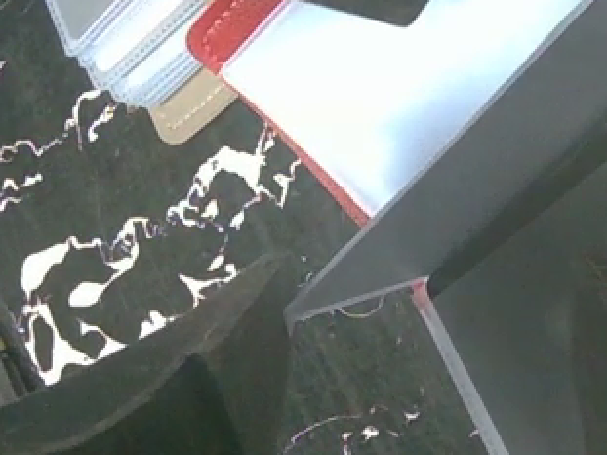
If you stretched a string from the surface at <340, 163> straight to the surface at <551, 168>, how long would it be?
=> 2.0 inches or so.
Between the surface at <112, 227> and the surface at <551, 168>, which is further from where the shot was taken?
=> The surface at <112, 227> is the more distant one.
how far is the surface at <371, 379> from the surface at <28, 77> in real life
=> It comes to 5.1 inches.
Find the depth of the surface at <582, 82>.
=> 4.8 inches.
